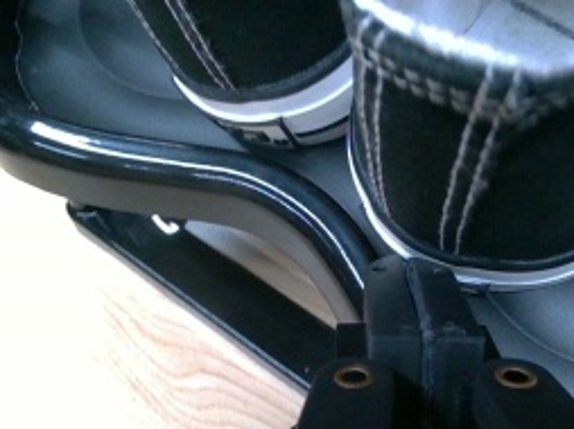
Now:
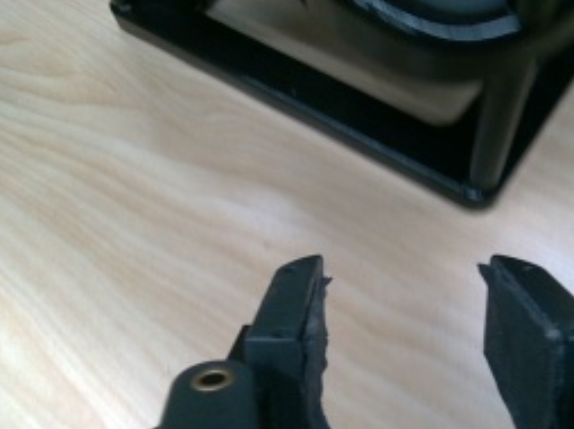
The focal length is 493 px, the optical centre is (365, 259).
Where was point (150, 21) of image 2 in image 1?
[117, 231]
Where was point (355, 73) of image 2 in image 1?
hidden
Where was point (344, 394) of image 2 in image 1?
out of view
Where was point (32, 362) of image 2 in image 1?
out of view
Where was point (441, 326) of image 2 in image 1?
out of view
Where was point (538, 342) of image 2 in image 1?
on the gripper
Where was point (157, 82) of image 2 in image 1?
[119, 316]
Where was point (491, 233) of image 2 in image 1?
out of view
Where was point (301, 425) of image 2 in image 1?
on the gripper
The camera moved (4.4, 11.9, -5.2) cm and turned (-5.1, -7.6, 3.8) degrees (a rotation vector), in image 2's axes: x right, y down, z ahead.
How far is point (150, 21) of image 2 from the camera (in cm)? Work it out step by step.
Match in image 1: (117, 231)
Lens distortion: small
With the camera's turn undone = (117, 231) rotated by (5.1, 7.6, -3.8) degrees = (190, 203)
Disparity in y = 203 - 21 = 182 px
Pixels from centre = 203 - 259 = -56 px
Depth = (focal length * move down - pixels from centre * move ahead) / disparity = (493 * 11.9 - (-56) * (-5.2)) / 182 = (5866.7 - 291.2) / 182 = 5575.5 / 182 = 30.6 cm
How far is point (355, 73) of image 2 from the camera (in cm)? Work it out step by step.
Match in image 1: hidden, so can't triangulate
Depth: about 28.0 cm
